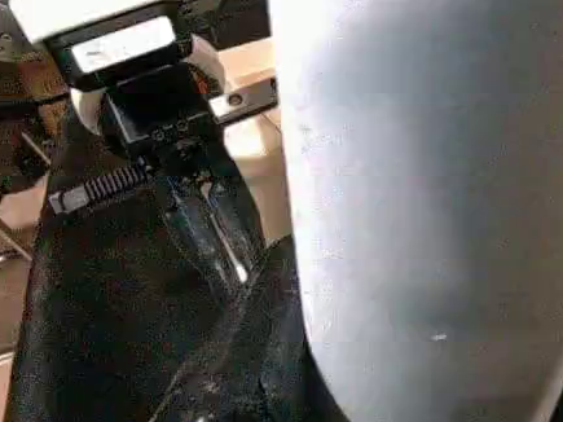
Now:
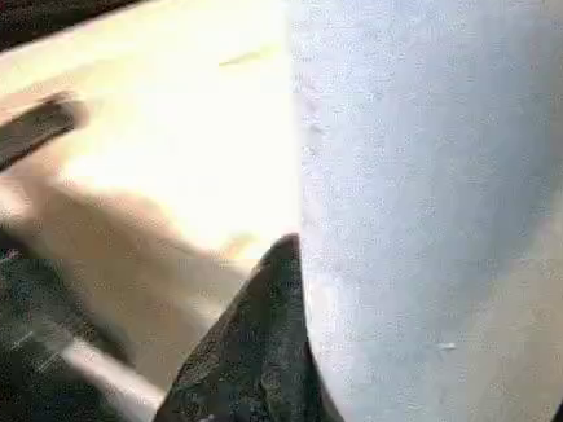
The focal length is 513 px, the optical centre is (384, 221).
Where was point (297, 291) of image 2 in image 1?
on the gripper
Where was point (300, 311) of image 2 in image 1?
on the gripper
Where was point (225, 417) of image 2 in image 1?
on the gripper
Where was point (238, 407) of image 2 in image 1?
on the gripper
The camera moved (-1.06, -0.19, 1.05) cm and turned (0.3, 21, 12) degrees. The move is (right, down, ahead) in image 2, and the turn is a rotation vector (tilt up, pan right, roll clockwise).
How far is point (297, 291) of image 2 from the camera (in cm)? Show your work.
Same point in image 1: it moves with the camera, so can't triangulate
Depth by eye ≈ 8.2 cm
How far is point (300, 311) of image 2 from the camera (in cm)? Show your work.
Same point in image 1: it moves with the camera, so can't triangulate
Depth by eye ≈ 8.0 cm
